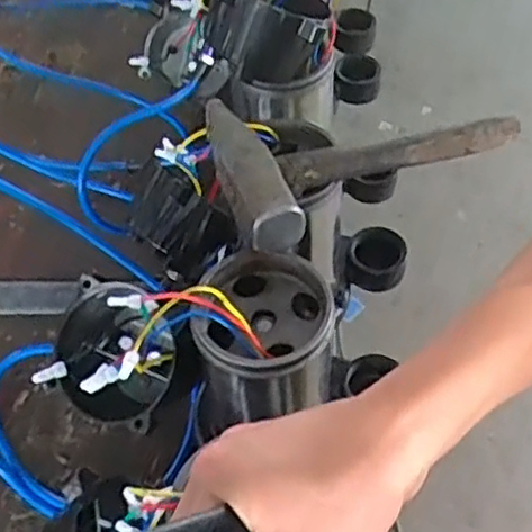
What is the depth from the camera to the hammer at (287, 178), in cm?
54.7
